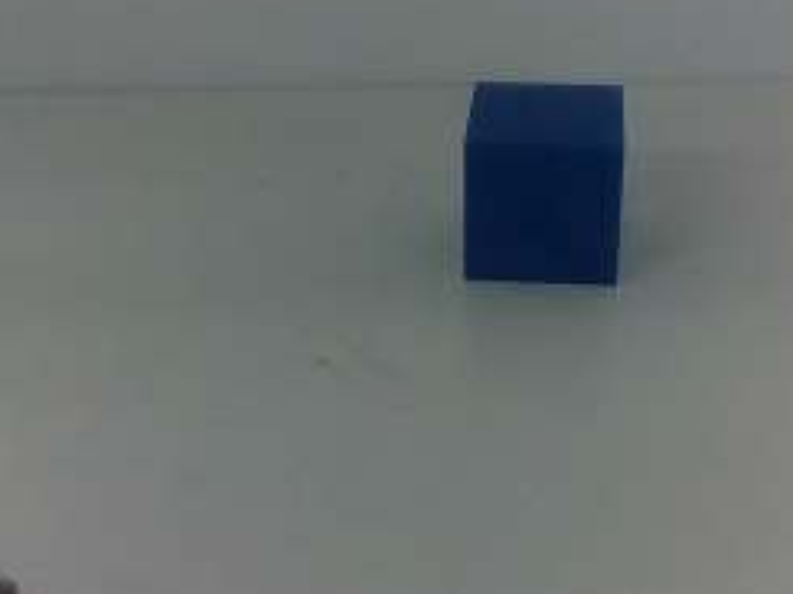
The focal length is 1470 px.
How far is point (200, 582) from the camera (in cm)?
36.1
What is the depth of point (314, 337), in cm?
46.3
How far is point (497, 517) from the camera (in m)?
0.381
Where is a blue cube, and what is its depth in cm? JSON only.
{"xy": [546, 177], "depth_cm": 46.6}
